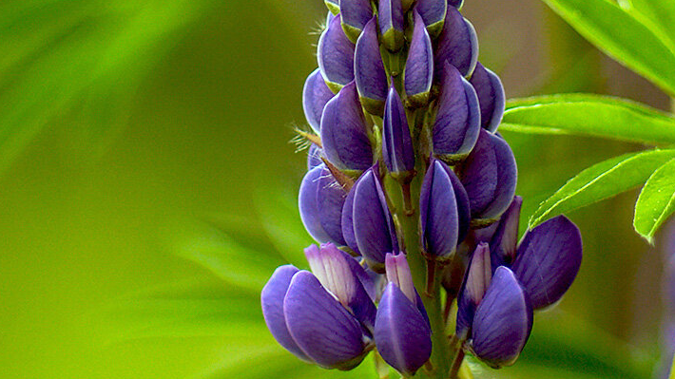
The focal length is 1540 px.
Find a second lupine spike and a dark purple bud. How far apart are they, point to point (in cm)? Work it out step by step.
Second lupine spike: at (406, 98), depth ≈ 23.2 cm
Dark purple bud: at (501, 320), depth ≈ 22.6 cm
Difference across the image ≈ 3.5 cm
Depth difference = 23.2 - 22.6 = 0.6 cm
Straight-line distance = sqrt(difference across the image^2 + depth difference^2) = sqrt(3.5^2 + 0.6^2) = 3.6 cm
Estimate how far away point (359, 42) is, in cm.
23.0
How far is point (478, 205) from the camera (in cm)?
23.3
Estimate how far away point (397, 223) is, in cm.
23.3
